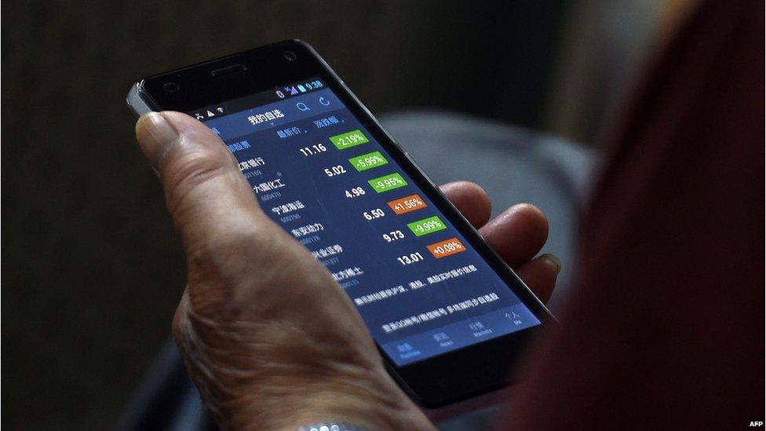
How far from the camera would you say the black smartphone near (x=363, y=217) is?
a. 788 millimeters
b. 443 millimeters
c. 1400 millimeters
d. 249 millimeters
b. 443 millimeters
